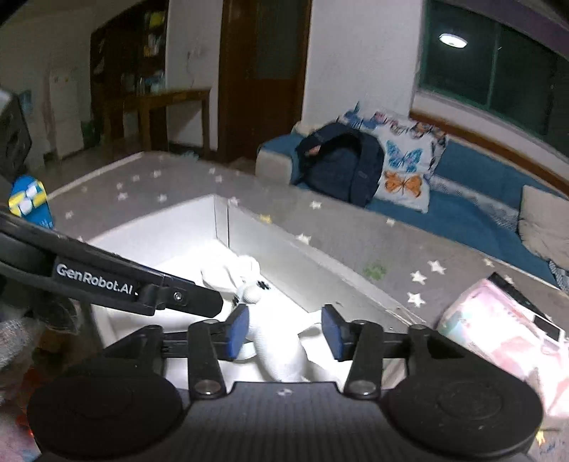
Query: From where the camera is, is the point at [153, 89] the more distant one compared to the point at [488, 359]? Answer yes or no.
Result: Yes.
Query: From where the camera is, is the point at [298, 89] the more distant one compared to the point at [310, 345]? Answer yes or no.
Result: Yes.
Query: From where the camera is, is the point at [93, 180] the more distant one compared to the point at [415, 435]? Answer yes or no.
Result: Yes.
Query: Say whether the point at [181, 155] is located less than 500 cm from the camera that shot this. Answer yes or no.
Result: Yes.
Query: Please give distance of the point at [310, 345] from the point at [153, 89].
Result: 285.0 cm.
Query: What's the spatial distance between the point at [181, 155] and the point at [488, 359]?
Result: 310.3 cm.
